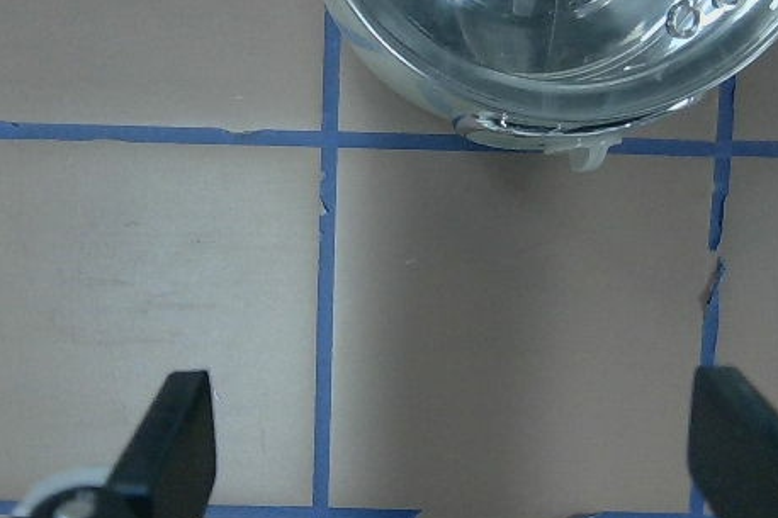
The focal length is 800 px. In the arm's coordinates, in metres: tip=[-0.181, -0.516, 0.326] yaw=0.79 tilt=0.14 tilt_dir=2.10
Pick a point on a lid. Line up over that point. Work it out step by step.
Lid: at (551, 7)
Going straight down, the gripper lands at: (405, 225)
Error right in the image ≈ 0.072 m
Error up in the image ≈ 0.116 m
Image right, in the arm's axes = (cos(yaw), sin(yaw)) = (cos(0.79), sin(0.79)) = (0.704, 0.710)
Image up, in the arm's axes = (-sin(yaw), cos(yaw)) = (-0.710, 0.704)
Move = error right · image right + error up · image up = 0.072 · (0.704, 0.710) + 0.116 · (-0.710, 0.704) = (-0.032, 0.133) m
Target = tip + move = (-0.181, -0.516) + (-0.032, 0.133) = (-0.213, -0.383) m
Distance to move = √((-0.032)² + 0.133²) = 0.137 m
Lined up before moving (within 0.02 m)? 0.137 ≥ 0.02, so no
